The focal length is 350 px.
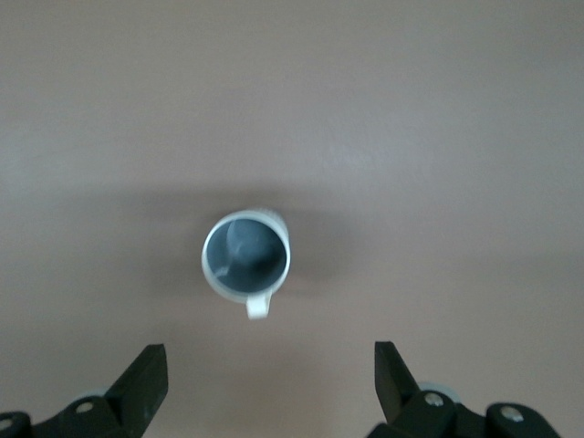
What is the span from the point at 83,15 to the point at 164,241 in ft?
0.887

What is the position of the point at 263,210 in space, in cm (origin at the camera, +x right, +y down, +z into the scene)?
(-3.7, -1.2, 41.8)

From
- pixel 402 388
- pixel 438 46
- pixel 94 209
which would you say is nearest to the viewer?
pixel 402 388

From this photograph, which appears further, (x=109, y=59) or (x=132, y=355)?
(x=132, y=355)

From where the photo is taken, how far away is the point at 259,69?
0.397 meters

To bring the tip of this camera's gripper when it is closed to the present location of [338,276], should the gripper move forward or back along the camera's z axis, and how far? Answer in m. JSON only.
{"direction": "forward", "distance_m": 0.262}

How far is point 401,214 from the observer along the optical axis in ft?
1.361

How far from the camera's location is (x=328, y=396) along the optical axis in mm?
446

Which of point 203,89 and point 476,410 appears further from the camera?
point 476,410

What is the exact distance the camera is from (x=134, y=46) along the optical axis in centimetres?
39.6

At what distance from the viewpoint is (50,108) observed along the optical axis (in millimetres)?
406

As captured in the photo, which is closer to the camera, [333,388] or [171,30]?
[171,30]

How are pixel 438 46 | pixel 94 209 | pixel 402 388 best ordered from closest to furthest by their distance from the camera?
1. pixel 402 388
2. pixel 438 46
3. pixel 94 209

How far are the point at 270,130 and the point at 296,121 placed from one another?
3.1 cm

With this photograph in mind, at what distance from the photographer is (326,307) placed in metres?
0.431

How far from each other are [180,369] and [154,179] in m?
0.240

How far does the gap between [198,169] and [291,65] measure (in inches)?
6.26

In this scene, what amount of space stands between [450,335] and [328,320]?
151 mm

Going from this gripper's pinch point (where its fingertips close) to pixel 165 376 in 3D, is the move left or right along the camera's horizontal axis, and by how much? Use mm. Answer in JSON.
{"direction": "left", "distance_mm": 44}

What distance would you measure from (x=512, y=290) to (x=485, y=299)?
3.3 cm

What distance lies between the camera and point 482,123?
39.9cm

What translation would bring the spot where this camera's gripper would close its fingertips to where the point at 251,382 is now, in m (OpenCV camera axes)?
(-0.044, 0.146, 0.282)

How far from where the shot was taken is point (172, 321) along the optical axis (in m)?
0.437

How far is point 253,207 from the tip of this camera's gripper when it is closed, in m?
0.267

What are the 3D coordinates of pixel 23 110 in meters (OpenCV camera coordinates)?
(-0.316, -0.128, 0.407)

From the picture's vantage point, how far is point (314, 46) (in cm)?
39.3

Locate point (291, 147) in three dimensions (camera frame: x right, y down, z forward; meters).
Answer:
(-0.003, -0.084, 0.407)
